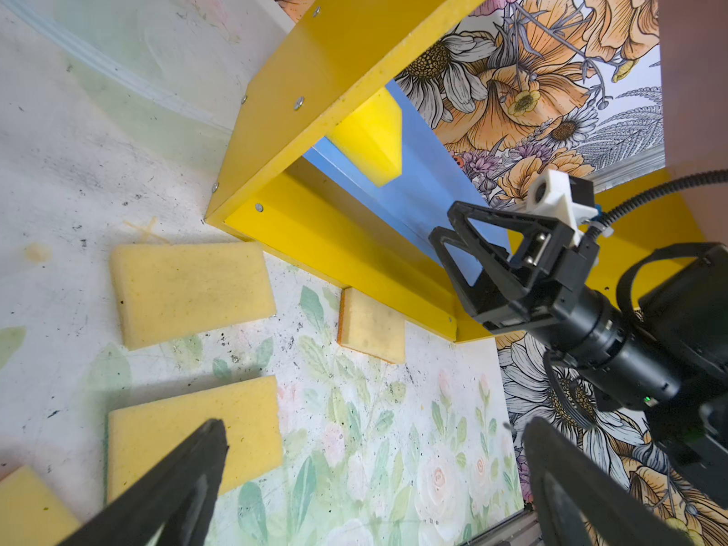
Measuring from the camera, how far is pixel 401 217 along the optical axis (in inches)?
11.21

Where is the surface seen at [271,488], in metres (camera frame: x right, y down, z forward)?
(-0.080, 0.176, 0.279)

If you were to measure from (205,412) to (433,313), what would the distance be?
0.41 metres

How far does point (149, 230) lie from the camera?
0.853ft

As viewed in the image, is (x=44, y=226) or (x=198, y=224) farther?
(x=198, y=224)

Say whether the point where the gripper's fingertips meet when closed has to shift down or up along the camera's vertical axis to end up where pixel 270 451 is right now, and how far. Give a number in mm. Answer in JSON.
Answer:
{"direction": "down", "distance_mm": 91}

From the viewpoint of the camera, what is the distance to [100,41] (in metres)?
0.27

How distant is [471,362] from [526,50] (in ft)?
1.92

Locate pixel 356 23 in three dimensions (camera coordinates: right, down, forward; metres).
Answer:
(-0.005, -0.160, 0.206)

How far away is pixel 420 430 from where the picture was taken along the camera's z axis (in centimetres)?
45.9

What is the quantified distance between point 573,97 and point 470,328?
0.51 meters

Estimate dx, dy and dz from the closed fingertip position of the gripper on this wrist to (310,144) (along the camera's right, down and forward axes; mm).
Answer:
(-40, -132, 117)

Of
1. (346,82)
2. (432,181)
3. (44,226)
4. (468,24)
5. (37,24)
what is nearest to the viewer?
(346,82)

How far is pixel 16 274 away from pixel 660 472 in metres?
0.97

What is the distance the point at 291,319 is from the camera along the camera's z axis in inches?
13.39

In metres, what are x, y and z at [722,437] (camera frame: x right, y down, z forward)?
(0.239, 0.102, 0.198)

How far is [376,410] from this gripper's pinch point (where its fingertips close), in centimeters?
32.7

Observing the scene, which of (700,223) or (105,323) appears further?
(700,223)

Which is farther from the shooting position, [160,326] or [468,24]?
[468,24]

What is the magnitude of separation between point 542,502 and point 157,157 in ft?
1.12

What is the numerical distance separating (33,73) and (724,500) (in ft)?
1.84

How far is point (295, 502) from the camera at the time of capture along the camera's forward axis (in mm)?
291

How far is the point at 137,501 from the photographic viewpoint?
0.218 ft

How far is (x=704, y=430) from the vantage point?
0.654ft

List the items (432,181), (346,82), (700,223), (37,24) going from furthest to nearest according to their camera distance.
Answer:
(700,223)
(432,181)
(37,24)
(346,82)

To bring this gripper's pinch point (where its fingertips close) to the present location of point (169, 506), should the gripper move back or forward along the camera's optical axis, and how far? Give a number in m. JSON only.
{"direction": "back", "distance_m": 0.023}

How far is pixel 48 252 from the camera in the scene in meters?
0.21
